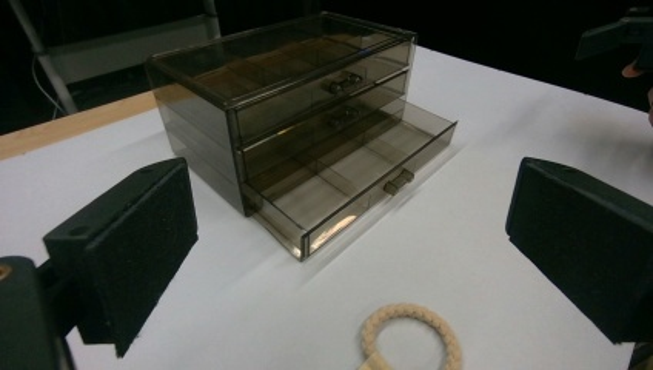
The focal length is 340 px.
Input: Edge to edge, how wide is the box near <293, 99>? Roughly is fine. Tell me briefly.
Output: Around 25 centimeters across.
